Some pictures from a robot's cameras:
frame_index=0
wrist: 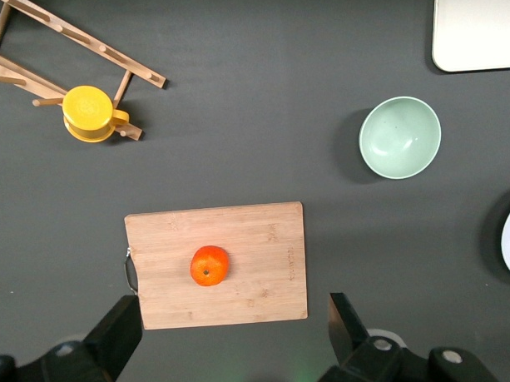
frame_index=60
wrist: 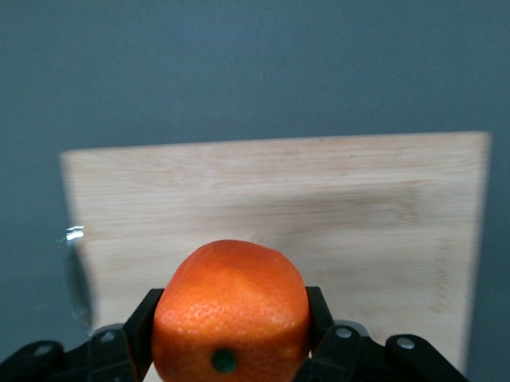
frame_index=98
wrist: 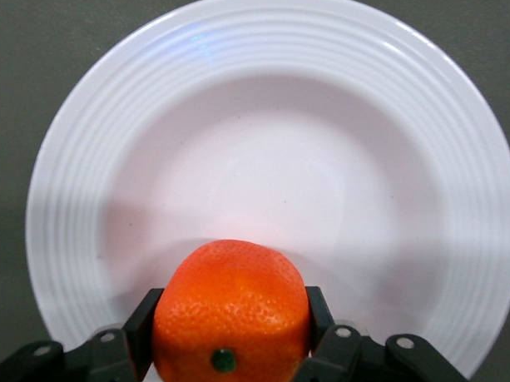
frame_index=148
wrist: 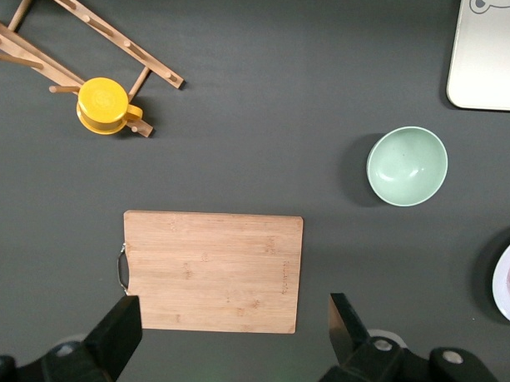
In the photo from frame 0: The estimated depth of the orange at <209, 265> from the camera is 560mm.
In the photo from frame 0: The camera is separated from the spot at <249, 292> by 628mm.
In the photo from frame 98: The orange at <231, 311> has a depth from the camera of 110mm.
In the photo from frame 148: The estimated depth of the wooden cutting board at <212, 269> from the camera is 611mm.
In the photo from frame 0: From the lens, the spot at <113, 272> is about 633mm away.
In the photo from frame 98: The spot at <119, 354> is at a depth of 100mm.
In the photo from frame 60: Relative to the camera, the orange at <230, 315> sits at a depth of 112mm.
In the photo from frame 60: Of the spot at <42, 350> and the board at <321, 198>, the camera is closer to the spot at <42, 350>.
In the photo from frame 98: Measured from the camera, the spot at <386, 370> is 100mm away.
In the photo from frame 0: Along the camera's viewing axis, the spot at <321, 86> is 562mm out.
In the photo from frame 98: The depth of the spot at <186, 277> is 122mm.
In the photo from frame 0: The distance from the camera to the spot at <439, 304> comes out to 646mm.
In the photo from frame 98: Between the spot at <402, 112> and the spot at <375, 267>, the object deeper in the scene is the spot at <375, 267>.
